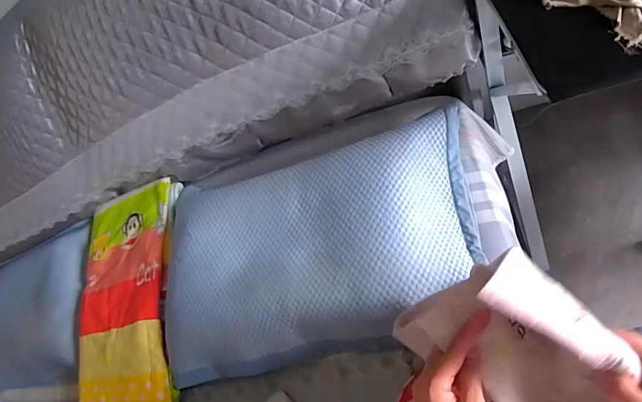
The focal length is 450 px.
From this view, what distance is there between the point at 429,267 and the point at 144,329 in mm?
607

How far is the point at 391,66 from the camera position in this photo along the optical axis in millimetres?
836

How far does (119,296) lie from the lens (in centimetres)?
98.6

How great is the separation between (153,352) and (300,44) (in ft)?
2.204

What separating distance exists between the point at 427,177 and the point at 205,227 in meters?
0.449

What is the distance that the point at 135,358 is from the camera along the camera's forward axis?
0.853 metres

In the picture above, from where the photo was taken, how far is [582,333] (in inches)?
11.49

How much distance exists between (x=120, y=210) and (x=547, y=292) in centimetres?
105.4

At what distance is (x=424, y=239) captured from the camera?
723 mm

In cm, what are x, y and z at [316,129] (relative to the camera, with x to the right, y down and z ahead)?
(-1.3, -15.3, 97.9)

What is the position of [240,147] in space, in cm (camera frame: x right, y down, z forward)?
(-18.5, -11.4, 99.1)

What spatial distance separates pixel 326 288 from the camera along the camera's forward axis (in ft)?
2.403

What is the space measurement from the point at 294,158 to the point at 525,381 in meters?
0.750

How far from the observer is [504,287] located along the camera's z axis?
12.56 inches

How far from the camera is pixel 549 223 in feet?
3.777

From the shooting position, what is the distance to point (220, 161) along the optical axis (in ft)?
3.345

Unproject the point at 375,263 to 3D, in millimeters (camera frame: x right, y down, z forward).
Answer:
(86, 100, 723)
